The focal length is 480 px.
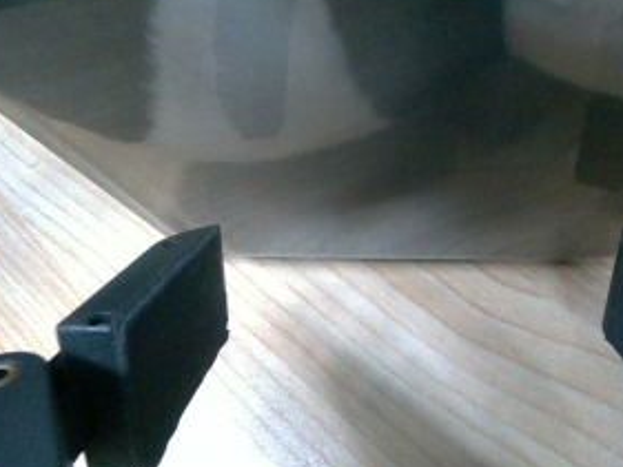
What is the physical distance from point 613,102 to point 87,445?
8.7cm

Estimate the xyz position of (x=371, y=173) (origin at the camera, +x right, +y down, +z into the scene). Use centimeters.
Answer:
(1.1, -1.1, 8.8)

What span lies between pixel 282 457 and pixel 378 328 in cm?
4.0

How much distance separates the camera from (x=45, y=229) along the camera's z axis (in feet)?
0.614

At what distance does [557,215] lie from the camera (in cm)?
9.2

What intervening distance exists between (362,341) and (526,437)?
0.047 metres

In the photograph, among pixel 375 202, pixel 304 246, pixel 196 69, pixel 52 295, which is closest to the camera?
pixel 196 69

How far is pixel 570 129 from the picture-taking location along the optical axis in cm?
7.0

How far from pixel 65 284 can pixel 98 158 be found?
0.091 meters

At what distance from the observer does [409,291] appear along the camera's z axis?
0.135 m

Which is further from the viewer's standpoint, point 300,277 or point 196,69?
point 300,277

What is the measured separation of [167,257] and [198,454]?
2.74 inches

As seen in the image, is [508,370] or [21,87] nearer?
[21,87]

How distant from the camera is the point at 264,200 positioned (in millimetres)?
102

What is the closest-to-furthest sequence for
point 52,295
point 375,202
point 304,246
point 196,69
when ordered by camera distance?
point 196,69, point 375,202, point 304,246, point 52,295

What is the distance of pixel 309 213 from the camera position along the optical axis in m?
0.105

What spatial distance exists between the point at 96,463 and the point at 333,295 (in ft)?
0.264

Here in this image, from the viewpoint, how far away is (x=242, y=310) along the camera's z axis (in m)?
0.146

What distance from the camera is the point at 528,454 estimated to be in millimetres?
106

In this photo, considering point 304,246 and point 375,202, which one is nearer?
point 375,202

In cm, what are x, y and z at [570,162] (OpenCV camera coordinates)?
(4.4, -1.2, 7.7)

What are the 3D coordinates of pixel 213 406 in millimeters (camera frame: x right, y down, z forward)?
(-26, 47, 133)

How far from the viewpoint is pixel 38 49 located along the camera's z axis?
0.071 meters
